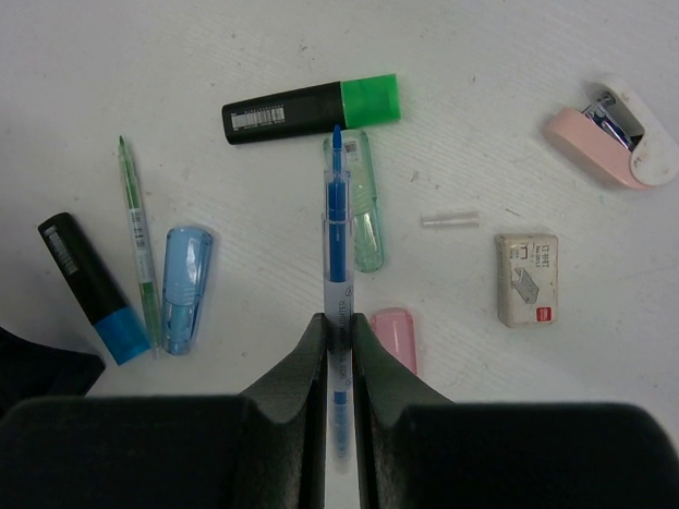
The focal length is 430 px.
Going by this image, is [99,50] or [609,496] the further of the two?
[99,50]

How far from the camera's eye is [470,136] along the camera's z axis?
0.254 m

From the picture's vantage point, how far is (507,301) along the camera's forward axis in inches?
9.94

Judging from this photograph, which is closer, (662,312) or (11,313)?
(662,312)

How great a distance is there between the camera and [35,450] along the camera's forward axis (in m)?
0.032

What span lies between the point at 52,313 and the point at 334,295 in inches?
10.12

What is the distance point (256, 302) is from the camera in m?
0.281

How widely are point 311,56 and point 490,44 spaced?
105 mm

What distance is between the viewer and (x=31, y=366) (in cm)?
23.6

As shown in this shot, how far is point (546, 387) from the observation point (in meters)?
0.271

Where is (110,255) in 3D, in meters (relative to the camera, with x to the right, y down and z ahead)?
(-0.153, 0.001, 0.286)

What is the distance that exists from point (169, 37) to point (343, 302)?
0.222 meters

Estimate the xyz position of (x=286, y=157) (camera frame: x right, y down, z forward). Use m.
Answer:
(-0.033, -0.060, 0.266)

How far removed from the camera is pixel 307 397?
80 mm

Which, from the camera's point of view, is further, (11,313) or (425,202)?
(11,313)

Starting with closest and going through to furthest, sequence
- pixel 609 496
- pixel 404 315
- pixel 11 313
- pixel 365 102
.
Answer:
pixel 609 496, pixel 365 102, pixel 404 315, pixel 11 313

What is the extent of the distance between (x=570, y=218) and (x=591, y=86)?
7.6 cm

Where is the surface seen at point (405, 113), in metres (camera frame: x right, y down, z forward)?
(0.040, -0.084, 0.256)

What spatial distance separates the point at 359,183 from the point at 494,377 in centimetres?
15.2

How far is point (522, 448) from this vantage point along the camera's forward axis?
32 mm

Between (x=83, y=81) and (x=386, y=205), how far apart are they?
0.207 metres

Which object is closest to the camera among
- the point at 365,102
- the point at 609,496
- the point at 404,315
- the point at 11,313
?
the point at 609,496

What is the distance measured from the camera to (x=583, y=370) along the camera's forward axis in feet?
0.878
